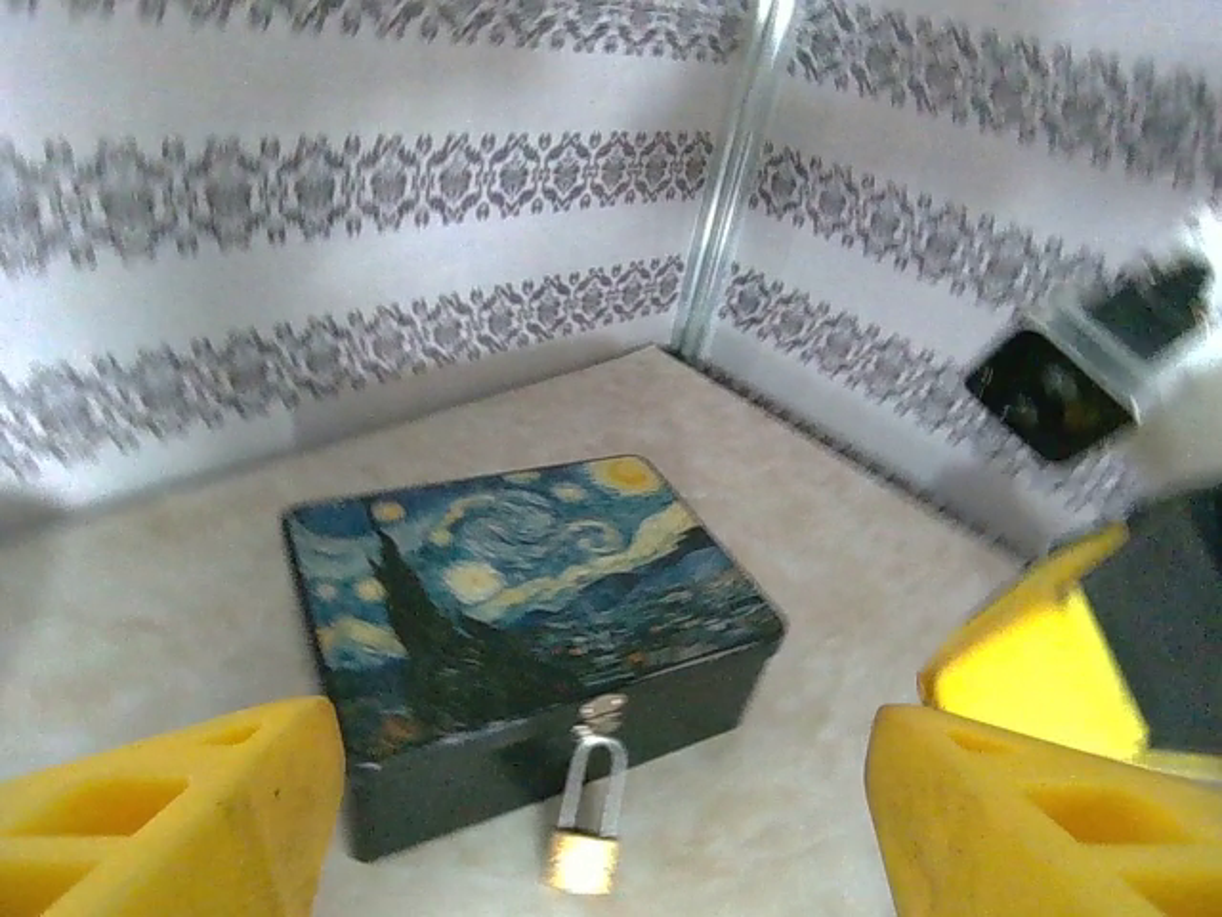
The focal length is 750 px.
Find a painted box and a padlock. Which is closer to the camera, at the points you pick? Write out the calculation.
Painted box: pixel (537, 575), depth ≈ 41.6 cm
Padlock: pixel (583, 841), depth ≈ 35.9 cm
Depths: 35.9 < 41.6
Answer: padlock
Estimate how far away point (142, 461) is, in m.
0.535
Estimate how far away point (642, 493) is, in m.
0.496
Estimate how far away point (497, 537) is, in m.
0.436
